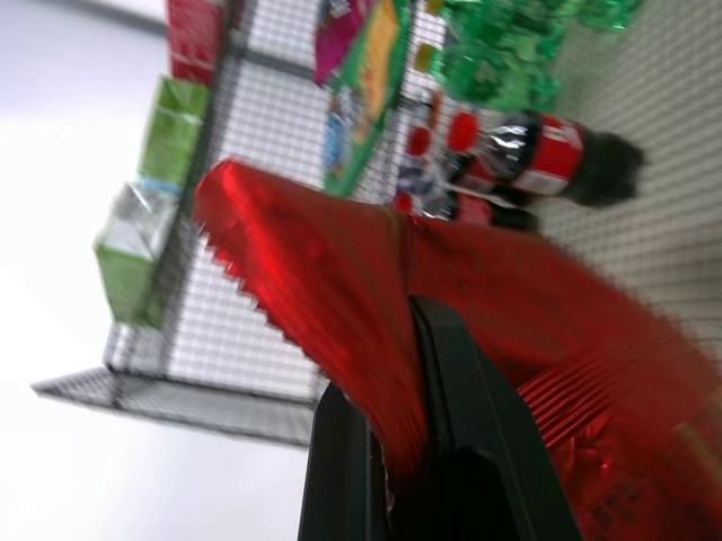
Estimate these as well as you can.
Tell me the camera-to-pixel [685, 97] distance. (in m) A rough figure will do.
0.31 m
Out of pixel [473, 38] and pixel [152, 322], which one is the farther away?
Pixel [473, 38]
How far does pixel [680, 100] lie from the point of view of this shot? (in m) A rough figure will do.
0.31 m
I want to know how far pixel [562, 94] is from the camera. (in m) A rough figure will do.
0.45 m
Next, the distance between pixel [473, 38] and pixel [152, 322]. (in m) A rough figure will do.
0.40 m
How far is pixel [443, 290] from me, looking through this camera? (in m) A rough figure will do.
0.12 m
